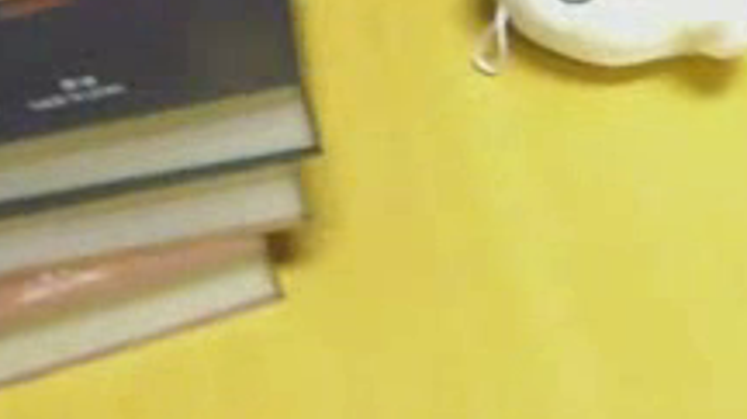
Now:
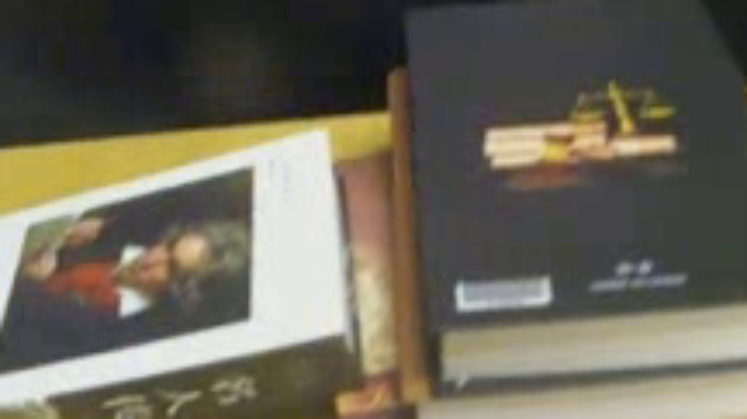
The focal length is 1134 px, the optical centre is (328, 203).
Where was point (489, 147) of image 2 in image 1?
out of view
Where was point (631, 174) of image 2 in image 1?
out of view
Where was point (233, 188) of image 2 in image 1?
out of view
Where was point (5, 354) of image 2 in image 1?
out of view
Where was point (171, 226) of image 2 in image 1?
out of view
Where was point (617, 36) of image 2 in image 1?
out of view
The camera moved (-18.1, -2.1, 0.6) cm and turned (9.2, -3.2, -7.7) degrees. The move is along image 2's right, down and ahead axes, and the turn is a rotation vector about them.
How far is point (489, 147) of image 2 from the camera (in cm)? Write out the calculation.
In image 1: out of view, so can't triangulate
Depth ~ 50.3 cm
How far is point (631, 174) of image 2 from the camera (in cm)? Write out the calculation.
In image 1: out of view, so can't triangulate
Depth ~ 47.4 cm
